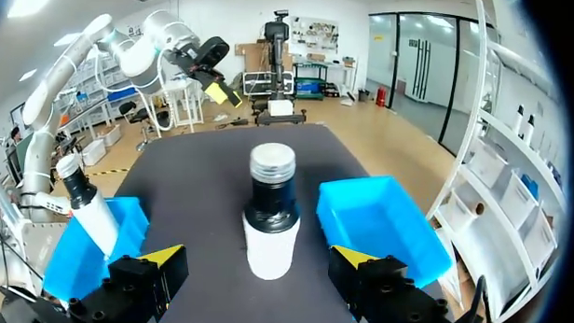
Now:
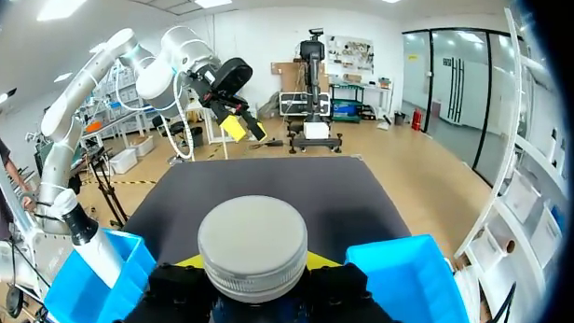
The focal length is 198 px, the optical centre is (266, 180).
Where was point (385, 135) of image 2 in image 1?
[349, 111]
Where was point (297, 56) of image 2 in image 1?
[261, 37]
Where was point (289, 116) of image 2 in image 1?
[253, 95]
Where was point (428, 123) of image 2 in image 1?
[392, 100]
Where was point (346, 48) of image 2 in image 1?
[310, 28]
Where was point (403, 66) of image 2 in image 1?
[368, 46]
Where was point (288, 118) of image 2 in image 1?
[252, 97]
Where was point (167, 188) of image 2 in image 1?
[148, 161]
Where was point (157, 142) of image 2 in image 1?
[123, 130]
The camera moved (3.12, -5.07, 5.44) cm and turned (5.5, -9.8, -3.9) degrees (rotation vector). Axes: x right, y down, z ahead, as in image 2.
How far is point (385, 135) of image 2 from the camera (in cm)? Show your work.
Same point in image 1: (349, 111)
Lens distortion: too large to triangulate
Depth by eye ≈ 292.2 cm
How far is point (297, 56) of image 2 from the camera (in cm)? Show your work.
Same point in image 1: (261, 37)
Lens distortion: too large to triangulate
Depth by eye ≈ 349.1 cm
